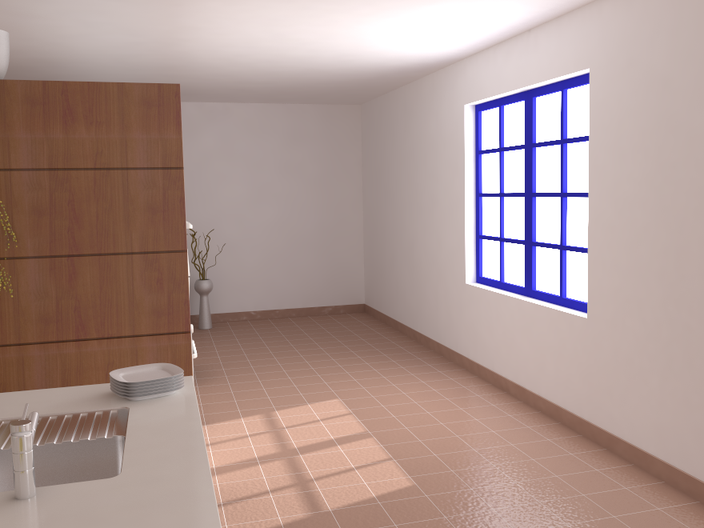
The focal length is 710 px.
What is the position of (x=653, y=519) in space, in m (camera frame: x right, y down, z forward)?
(1.33, 1.13, 3.12)

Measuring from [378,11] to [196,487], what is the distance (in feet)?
10.3

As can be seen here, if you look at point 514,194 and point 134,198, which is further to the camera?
point 514,194

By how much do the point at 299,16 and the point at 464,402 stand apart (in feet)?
9.02

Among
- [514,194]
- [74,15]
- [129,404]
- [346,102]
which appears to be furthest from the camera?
[346,102]

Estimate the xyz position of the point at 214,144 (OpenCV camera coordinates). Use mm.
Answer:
(-1551, -1353, 8061)

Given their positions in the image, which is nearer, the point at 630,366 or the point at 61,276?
the point at 61,276

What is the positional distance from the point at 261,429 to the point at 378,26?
2628 millimetres

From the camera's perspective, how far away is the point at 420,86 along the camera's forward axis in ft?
21.4

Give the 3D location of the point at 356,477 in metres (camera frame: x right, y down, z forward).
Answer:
(0.02, 1.10, 3.68)

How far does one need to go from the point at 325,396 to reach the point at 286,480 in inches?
58.9

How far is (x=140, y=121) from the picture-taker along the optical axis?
11.0 feet

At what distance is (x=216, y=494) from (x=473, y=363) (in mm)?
2711

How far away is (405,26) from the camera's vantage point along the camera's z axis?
14.5ft

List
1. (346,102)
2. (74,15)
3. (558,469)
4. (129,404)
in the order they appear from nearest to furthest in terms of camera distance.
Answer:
(129,404) → (558,469) → (74,15) → (346,102)

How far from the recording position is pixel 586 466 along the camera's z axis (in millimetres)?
3737

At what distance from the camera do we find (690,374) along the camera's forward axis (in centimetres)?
331

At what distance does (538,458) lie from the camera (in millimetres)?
3858

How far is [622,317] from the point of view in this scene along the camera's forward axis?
3.78 metres

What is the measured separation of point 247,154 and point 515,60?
4.10m

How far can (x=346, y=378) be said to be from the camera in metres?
5.64

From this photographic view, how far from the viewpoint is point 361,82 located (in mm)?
6673

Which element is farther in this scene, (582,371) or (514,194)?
(514,194)
